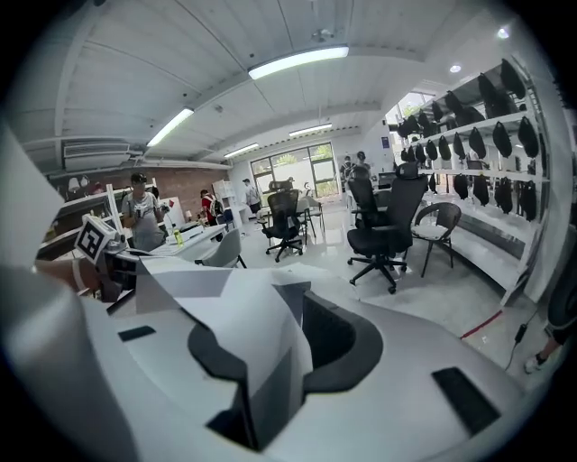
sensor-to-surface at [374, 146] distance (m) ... 4.02
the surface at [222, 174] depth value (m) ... 5.17
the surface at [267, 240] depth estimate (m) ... 2.96
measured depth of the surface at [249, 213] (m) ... 5.67
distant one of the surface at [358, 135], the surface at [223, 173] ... surface at [223, 173]
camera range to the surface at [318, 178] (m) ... 4.67
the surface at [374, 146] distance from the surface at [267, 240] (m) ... 4.92
